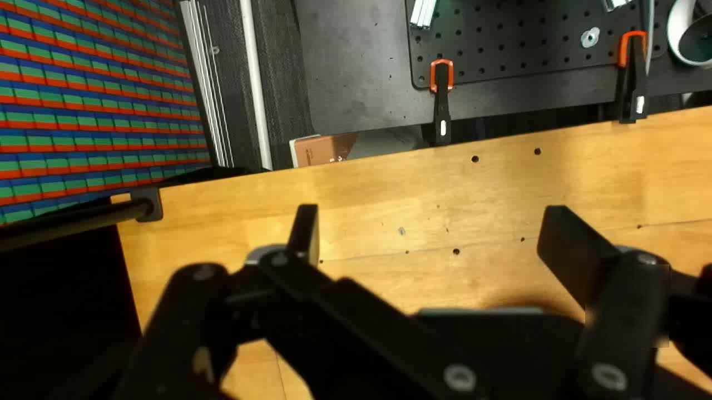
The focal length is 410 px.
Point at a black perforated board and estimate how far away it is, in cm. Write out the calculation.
Position in the image: (508, 38)
Opposite edges: (409, 44), (618, 44)
Apparent size = 618 − 409 = 209 px
Actual size ≈ 26.6 cm
Depth = focal length × actual size / apparent size = 410 × 26.6 / 209 = 52.2 cm
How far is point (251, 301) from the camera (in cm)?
11.1
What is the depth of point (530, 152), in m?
0.552
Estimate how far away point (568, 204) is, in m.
0.550
